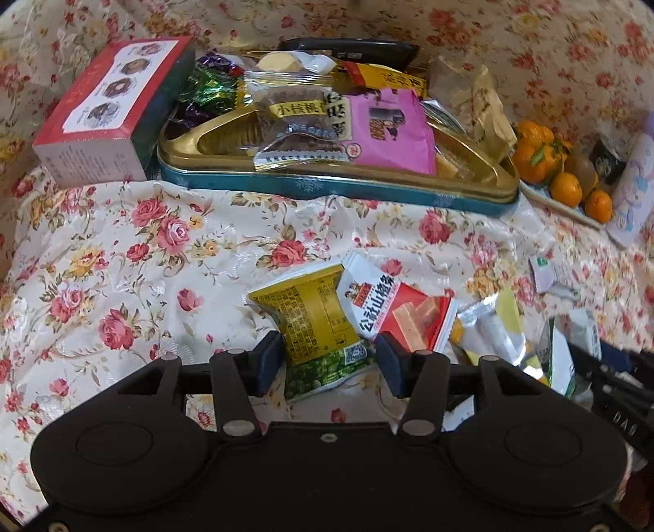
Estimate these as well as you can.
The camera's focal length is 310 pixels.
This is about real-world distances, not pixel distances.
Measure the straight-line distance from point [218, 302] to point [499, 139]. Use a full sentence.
The real-world distance between point [218, 302] and point [499, 139] is approximately 9.9 inches.
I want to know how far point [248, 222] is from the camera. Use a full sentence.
Relative to the camera, point [248, 222] sits at a depth of 7.5 inches.
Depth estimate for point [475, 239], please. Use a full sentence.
The z-distance from the camera to point [475, 239] is 8.5 inches.
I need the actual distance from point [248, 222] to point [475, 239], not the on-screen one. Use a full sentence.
distance from point [248, 222] to point [475, 239] is roughly 6.6 inches
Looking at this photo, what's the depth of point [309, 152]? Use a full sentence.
Point [309, 152] is at a depth of 7.3 inches.
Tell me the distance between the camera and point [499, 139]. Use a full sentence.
In this image, the depth of point [499, 139] is roughly 8.5 inches.
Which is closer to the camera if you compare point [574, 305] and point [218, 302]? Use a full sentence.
Comparing point [574, 305] with point [218, 302], the nearer to the camera is point [218, 302].
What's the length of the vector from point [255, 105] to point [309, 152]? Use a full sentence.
As the crow flies, point [255, 105] to point [309, 152] is 2.1 inches.
